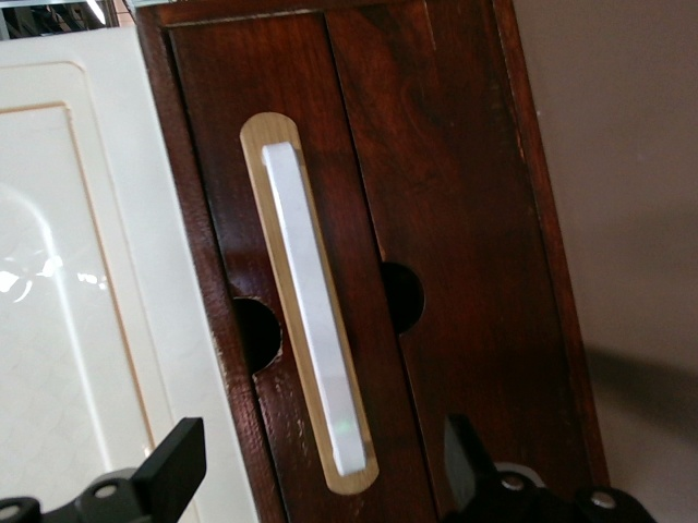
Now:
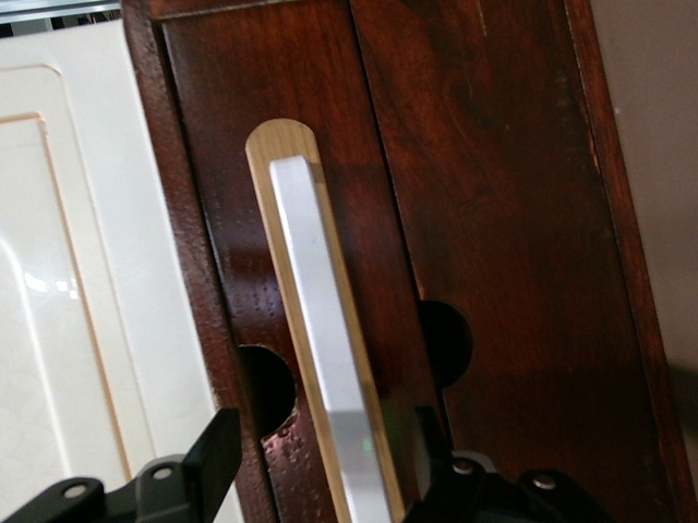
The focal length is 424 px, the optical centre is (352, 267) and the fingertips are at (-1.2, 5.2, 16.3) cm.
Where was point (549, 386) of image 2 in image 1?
[485, 332]
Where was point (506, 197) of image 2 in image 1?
[451, 180]
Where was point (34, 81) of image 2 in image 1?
[60, 74]
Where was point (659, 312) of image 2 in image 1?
[571, 276]
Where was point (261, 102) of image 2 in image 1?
[252, 99]
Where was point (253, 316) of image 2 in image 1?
[246, 273]
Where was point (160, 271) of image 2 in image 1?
[169, 234]
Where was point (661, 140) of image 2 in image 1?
[568, 136]
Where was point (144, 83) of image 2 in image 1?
[154, 79]
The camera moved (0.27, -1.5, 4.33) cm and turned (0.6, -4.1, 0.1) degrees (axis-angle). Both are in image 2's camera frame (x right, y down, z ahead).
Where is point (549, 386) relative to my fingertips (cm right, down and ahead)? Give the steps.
Match in image 1: (485, 332)
Lens distortion: small
Without the rotation = (485, 332) rotated by (-0.6, 4.1, -0.1) degrees = (520, 338)
Shift in y = 338 − 386 = -48 px
Pixels from centre = 338 − 267 = 71 px
Depth = (focal length × move down − pixels from centre × move ahead) / shift = (424 × (-1.5) − 71 × 4.33) / (-48) = (-636 − 307.43) / (-48) = -943.43 / (-48) = 19.7 cm
Right of the camera = (x − centre x) × depth / focal length = (549 − 352) × 19.7 / 424 = 9.2 cm
Down from the camera = (y − centre y) × depth / focal length = (386 − 267) × 19.7 / 424 = 5.5 cm
From the fingertips = (right, down, depth) − fingertips = (9.2, 5.5, 19.7) − (-1.2, 5.2, 16.3) = (10.4, 0.3, 3.4) cm
Is that point where the fingertips would close? no
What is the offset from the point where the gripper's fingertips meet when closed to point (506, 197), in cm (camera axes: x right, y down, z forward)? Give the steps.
Match in image 1: (451, 180)
Lens distortion: small
Without the rotation = (451, 180) rotated by (-0.6, 4.1, -0.1) degrees = (483, 183)
Shift in x = 483 − 506 = -23 px
Pixels from centre = 483 − 352 = 131 px
Depth = (focal length × move right − pixels from centre × move ahead) / shift = (424 × 0.27 − 131 × 4.33) / (-23) = (114.48 − 567.23) / (-23) = -452.75 / (-23) = 19.7 cm
Right of the camera = (x − centre x) × depth / focal length = (506 − 352) × 19.7 / 424 = 7.2 cm
Down from the camera = (y − centre y) × depth / focal length = (197 − 267) × 19.7 / 424 = -3.3 cm
From the fingertips = (right, down, depth) − fingertips = (7.2, -3.3, 19.7) − (-1.2, 5.2, 16.3) = (8.4, -8.5, 3.4) cm
Is that point where the fingertips would close? no
